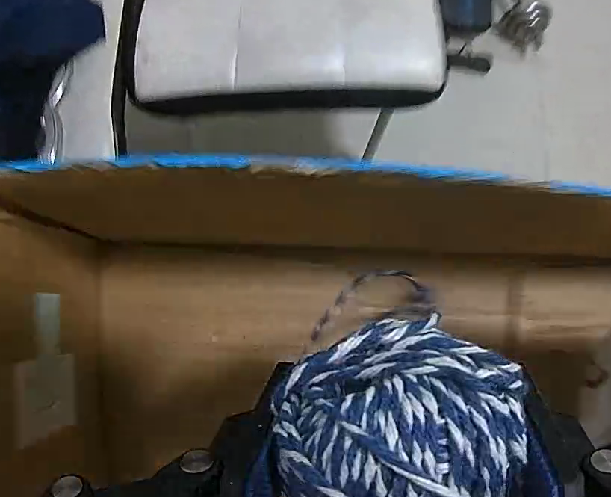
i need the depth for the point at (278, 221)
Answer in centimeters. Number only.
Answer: 15.6
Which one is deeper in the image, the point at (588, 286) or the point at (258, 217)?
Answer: point at (588, 286)
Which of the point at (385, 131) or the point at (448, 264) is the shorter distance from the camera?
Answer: point at (448, 264)
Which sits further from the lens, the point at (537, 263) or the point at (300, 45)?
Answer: point at (300, 45)
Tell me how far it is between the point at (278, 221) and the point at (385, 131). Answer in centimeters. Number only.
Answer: 85.4
